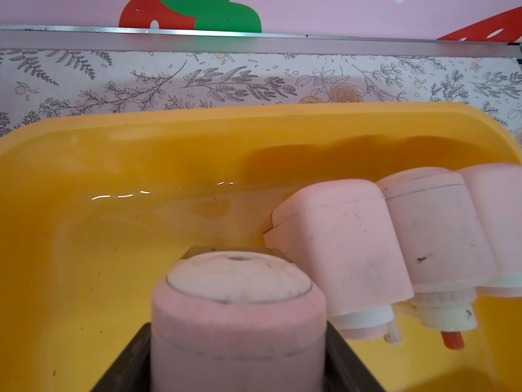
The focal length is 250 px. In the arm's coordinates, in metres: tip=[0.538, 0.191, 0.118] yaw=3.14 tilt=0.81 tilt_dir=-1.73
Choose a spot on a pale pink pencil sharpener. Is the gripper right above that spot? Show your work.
Pale pink pencil sharpener: at (238, 320)
Where the gripper would land: (232, 339)
Offset right in the picture ≈ -0.005 m (as if seen from straight overhead; perspective puts the point's pixel right of the landing spot)
Offset up in the picture ≈ 0.010 m
Picture right, in the arm's axes = (cos(yaw), sin(yaw)) = (cos(3.14), sin(3.14)) = (-1.000, 0.002)
Picture up, in the arm's axes = (-sin(yaw), cos(yaw)) = (-0.002, -1.000)
Move = offset right × picture right + offset up × picture up = -0.005 × (-1.000, 0.002) + 0.010 × (-0.002, -1.000) = (0.005, -0.010) m
Target = tip + move = (0.538, 0.191) + (0.005, -0.010) = (0.543, 0.181) m
Distance to move = √(0.005² + (-0.010)²) = 0.011 m
Lined up (within 0.02 m)? 0.011 < 0.02, so yes
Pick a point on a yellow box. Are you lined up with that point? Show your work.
Yellow box: at (82, 204)
Where the gripper would land: (232, 339)
Offset right in the picture ≈ -0.099 m
Offset up in the picture ≈ 0.072 m
Picture right, in the arm's axes = (cos(yaw), sin(yaw)) = (cos(3.14), sin(3.14)) = (-1.000, 0.002)
Picture up, in the arm's axes = (-sin(yaw), cos(yaw)) = (-0.002, -1.000)
Move = offset right × picture right + offset up × picture up = -0.099 × (-1.000, 0.002) + 0.072 × (-0.002, -1.000) = (0.099, -0.072) m
Target = tip + move = (0.538, 0.191) + (0.099, -0.072) = (0.637, 0.119) m
Distance to move = √(0.099² + (-0.072)²) = 0.122 m
Lined up (within 0.02 m)? 0.122 ≥ 0.02, so no
